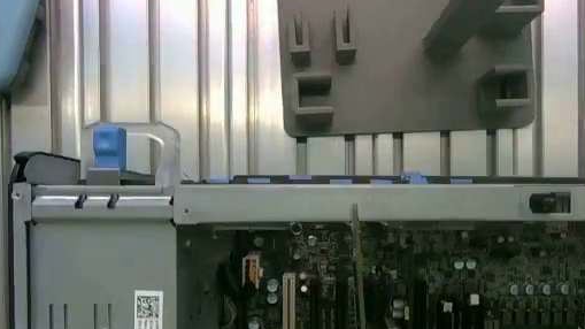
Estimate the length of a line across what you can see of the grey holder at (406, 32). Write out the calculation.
Actual size ~ 20.3 cm
Edge pixels: (280, 36), (528, 31)
Size in the image = sqrt((528 - 280)**2 + (36 - 31)**2) = 248 px
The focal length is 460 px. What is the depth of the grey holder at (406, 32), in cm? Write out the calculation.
Depth = focal length * actual size / size in the image = 460 * 20.3 / 248 = 37.7 cm
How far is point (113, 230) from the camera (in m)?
0.204
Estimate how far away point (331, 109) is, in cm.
33.0
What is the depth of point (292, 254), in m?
0.356
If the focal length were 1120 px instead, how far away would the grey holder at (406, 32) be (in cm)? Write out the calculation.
Depth = focal length * actual size / size in the image = 1120 * 20.3 / 248 = 91.7 cm
